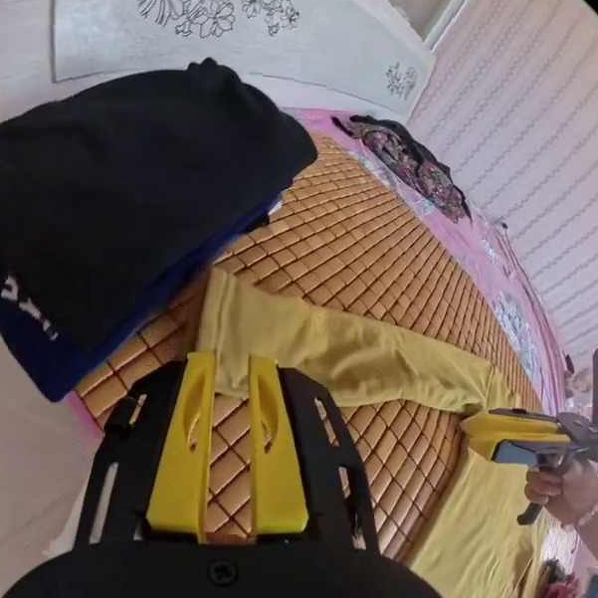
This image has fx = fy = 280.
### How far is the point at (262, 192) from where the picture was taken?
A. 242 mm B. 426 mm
A. 242 mm

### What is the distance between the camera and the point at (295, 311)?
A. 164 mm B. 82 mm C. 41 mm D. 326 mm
D. 326 mm

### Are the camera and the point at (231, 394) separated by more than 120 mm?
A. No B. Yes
B. Yes

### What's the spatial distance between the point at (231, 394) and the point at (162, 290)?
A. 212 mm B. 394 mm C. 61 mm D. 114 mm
D. 114 mm

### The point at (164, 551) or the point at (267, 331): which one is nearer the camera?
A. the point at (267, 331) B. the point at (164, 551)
B. the point at (164, 551)

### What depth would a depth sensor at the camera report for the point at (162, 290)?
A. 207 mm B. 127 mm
A. 207 mm

